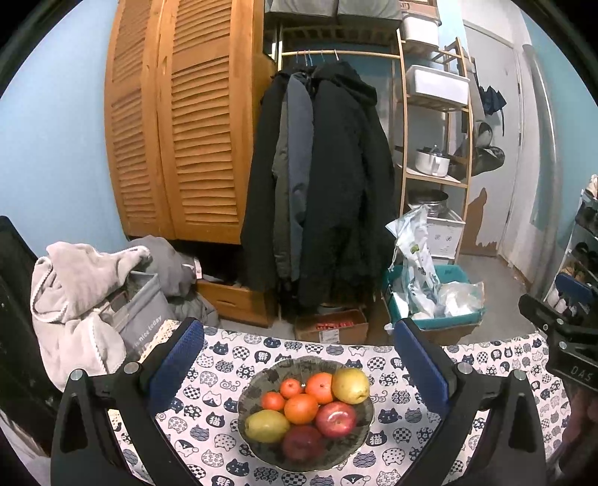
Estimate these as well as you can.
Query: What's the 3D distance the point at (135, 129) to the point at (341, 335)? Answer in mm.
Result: 1167 millimeters
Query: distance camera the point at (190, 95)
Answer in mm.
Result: 576 millimeters
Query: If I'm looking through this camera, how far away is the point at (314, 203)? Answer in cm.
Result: 59.7 centimeters
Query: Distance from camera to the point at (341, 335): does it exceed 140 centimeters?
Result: nope
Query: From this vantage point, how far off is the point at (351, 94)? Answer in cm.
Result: 55.4 centimeters
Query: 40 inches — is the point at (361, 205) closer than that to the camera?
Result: yep
